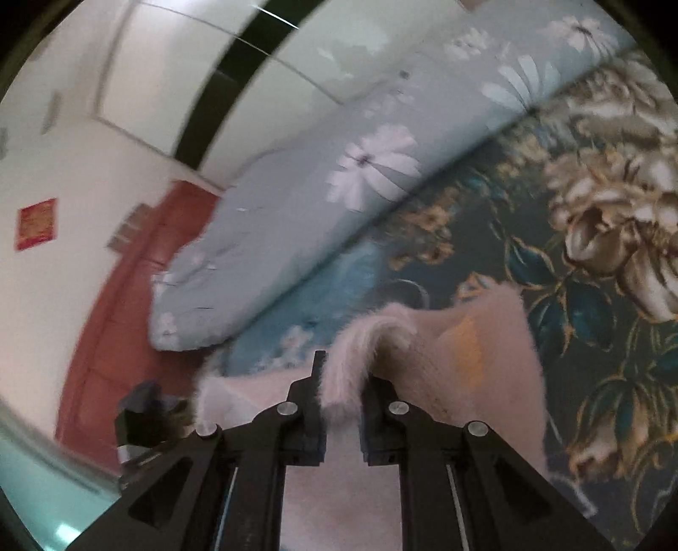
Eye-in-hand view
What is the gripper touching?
A fluffy pale pink cloth
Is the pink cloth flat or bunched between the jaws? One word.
Bunched
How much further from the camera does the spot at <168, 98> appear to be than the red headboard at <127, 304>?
19.9 centimetres
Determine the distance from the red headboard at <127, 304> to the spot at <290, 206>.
98.0 centimetres
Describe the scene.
A wrist or hand-held camera looks over a bed with a dark floral sheet and a grey-blue bedding item printed with white daisies. A black gripper is at a fluffy pale pink cloth in the foreground. Behind are a reddish-brown headboard, a white wall with a small red square on it, and glossy pale panels with a dark stripe.
